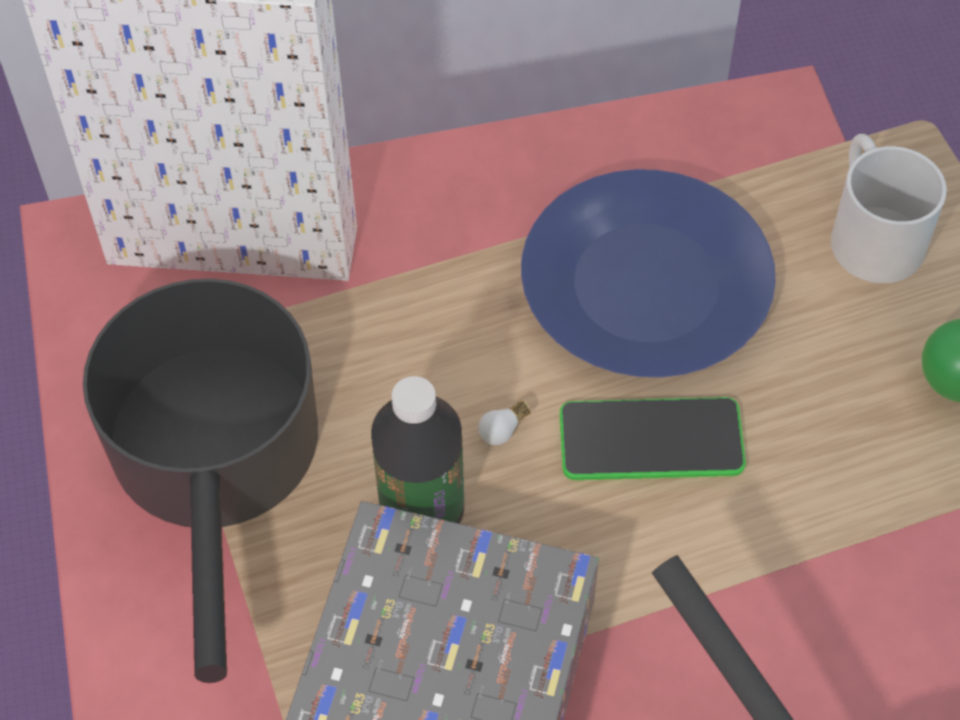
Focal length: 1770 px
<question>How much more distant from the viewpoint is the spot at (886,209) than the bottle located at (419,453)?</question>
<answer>That's about 0.27 m.</answer>
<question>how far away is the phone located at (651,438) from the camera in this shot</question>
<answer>1.39 m from the camera.</answer>
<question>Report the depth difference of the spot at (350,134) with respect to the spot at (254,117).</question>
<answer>0.56 m more distance.</answer>
